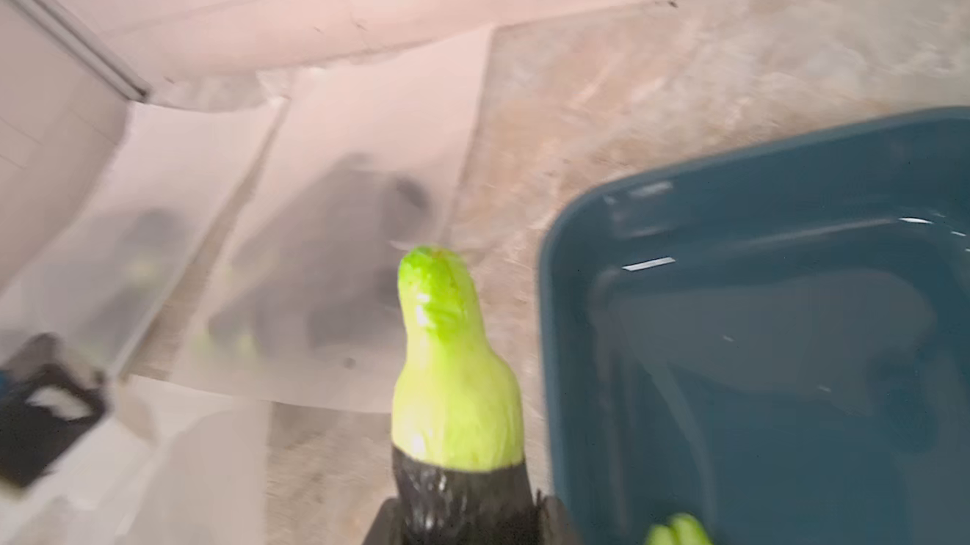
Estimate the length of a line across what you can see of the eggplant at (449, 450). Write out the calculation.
Physical span ≈ 2.1 cm
Edge pixels: (392, 454), (522, 445)
Span in the image = √((522 - 392)² + (454 - 445)²) = 130 px
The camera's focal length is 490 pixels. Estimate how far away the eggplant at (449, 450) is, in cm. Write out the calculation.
Distance = focal length × physical span / span in the image = 490 × 2.1 / 130 = 7.9 cm
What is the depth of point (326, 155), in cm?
50.0
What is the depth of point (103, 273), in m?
0.472
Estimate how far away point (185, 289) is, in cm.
48.4
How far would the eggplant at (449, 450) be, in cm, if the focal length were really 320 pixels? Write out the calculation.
Distance = focal length × physical span / span in the image = 320 × 2.1 / 130 = 5.2 cm
